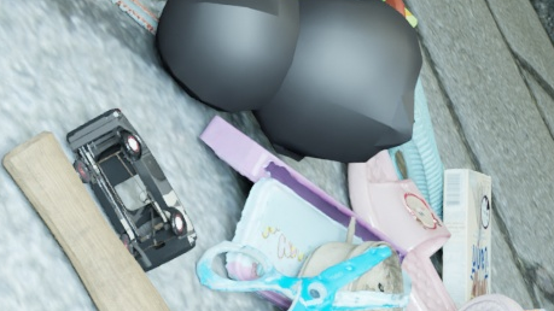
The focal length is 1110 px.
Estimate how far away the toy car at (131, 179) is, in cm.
63.4
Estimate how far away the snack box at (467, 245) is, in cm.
107.0
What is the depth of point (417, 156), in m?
1.072
